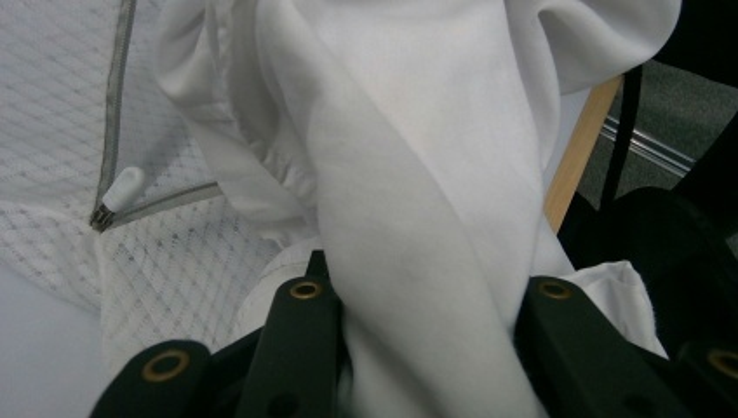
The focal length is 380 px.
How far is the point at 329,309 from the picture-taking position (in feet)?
0.237

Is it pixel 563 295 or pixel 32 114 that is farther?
pixel 32 114

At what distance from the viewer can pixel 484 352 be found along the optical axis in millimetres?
61

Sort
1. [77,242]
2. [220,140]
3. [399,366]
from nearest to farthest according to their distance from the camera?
[399,366]
[220,140]
[77,242]

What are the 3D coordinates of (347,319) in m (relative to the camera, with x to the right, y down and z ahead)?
(-0.004, 0.021, 0.074)

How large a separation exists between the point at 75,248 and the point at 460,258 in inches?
6.22

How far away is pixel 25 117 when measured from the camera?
0.169 metres

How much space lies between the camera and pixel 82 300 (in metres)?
0.142

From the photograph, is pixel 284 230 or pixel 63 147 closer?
pixel 284 230

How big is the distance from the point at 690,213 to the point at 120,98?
0.347 meters

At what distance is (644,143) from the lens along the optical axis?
1243 mm

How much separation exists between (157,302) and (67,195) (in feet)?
0.207

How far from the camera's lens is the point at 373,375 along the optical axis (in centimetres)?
6.7

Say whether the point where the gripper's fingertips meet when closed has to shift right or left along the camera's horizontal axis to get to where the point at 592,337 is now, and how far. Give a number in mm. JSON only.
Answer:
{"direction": "right", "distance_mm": 28}

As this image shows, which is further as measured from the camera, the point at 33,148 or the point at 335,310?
the point at 33,148

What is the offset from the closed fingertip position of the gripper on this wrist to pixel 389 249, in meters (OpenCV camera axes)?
(-0.006, 0.000, -0.047)

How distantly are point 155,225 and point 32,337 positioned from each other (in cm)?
5.5

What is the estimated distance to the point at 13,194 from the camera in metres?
0.157

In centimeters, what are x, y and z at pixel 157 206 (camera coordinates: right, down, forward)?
(-9.1, -0.1, 16.1)

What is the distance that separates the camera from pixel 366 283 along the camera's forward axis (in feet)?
0.224

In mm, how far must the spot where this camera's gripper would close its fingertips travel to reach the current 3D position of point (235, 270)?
75

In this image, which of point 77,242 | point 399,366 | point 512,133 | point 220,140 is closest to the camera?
point 399,366

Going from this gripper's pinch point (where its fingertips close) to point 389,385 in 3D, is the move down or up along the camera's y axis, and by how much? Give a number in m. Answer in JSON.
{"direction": "down", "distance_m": 0.023}

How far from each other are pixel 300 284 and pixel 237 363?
19 mm

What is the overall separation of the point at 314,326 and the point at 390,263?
0.018 meters

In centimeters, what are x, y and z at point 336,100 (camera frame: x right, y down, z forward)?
(-0.6, -2.2, 7.5)

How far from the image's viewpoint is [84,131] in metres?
0.170
